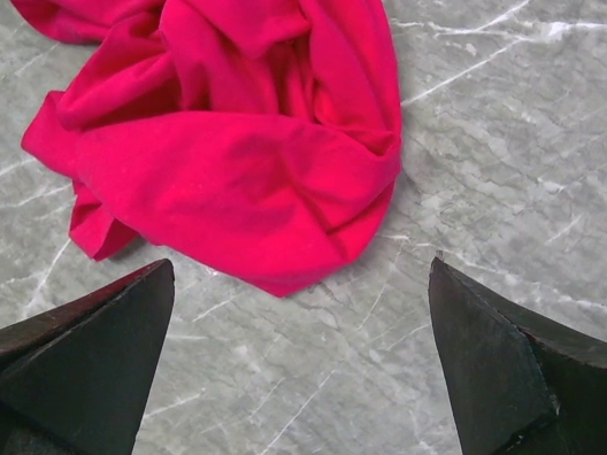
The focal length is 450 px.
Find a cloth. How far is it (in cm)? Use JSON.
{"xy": [225, 131], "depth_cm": 25.2}
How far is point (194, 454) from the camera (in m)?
0.312
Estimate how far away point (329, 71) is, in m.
0.267
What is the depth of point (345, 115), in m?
0.275
